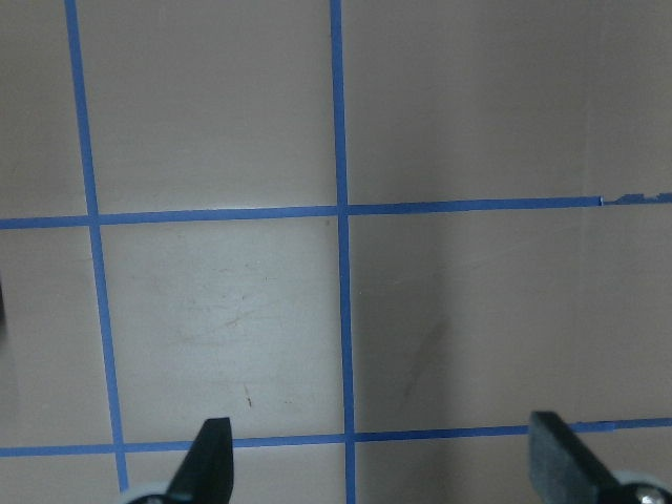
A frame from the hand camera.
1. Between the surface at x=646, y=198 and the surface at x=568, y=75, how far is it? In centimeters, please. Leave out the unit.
14.4
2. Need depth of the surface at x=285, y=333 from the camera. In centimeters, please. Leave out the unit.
48.7
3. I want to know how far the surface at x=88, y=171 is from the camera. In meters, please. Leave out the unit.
0.457
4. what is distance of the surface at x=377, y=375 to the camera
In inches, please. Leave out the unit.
19.5
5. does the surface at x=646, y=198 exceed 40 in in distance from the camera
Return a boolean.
false
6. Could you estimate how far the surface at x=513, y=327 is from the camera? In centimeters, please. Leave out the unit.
49.2
